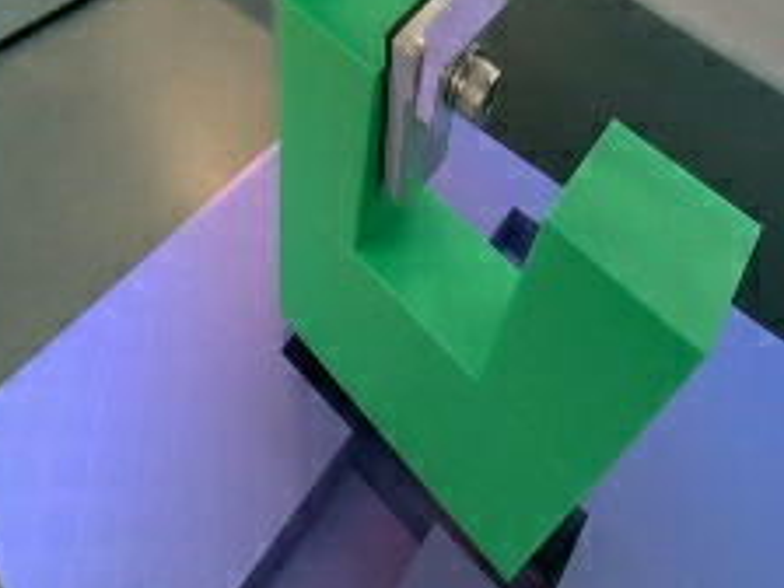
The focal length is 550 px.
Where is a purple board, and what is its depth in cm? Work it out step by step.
Pixel: (124, 488)
Edge pixels: (78, 323), (272, 539)
Size in the image = sqrt((272 - 78)^2 + (539 - 323)^2) = 290 px
Real size ≈ 9.4 cm
Depth = focal length * real size / size in the image = 550 * 9.4 / 290 = 17.8 cm
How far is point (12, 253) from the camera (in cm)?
28.6
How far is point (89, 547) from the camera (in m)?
0.16
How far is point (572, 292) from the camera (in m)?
0.10
